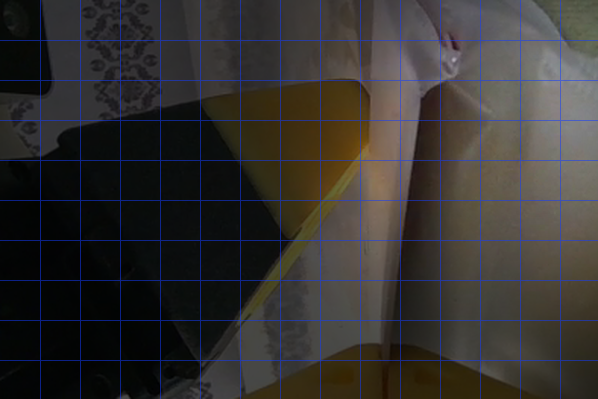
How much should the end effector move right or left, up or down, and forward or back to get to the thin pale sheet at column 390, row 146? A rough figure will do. 0 centimeters to the right / 1 centimeter up / 6 centimeters forward.
